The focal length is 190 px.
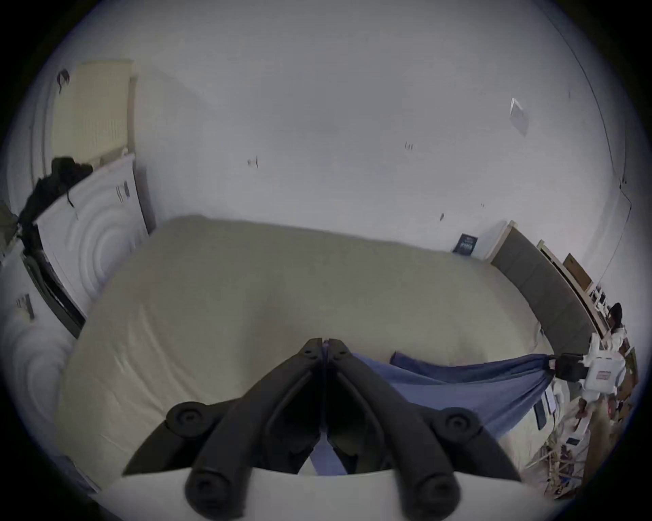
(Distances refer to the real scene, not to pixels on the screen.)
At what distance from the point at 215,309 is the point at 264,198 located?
57.0cm

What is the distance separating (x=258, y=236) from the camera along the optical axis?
0.780m

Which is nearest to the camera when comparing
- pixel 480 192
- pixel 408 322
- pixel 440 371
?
pixel 440 371

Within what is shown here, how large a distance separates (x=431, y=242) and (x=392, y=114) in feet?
2.391

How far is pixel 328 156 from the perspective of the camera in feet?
2.421

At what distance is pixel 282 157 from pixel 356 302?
65.0 cm

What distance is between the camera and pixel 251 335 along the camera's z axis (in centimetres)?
42.9

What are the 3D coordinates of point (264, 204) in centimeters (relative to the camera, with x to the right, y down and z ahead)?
(-29.3, -26.9, 85.6)

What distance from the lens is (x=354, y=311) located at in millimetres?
557

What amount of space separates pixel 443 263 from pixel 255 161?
1048 millimetres

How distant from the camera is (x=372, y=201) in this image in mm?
872

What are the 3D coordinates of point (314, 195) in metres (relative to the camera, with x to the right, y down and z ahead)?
(-0.055, -0.300, 0.844)

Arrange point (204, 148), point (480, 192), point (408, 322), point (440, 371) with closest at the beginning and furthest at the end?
point (440, 371) < point (408, 322) < point (204, 148) < point (480, 192)

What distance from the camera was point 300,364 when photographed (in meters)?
0.083

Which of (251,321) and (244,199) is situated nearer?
(251,321)

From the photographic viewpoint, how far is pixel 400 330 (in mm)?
522

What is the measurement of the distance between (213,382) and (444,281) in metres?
0.926

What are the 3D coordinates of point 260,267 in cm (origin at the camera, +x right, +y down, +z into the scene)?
(-22.2, 2.1, 62.8)

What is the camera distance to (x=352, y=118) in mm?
635

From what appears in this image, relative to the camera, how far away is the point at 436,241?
102.7cm

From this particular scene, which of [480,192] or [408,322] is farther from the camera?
[480,192]

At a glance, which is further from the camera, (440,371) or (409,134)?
(409,134)

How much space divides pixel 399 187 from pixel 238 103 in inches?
31.80
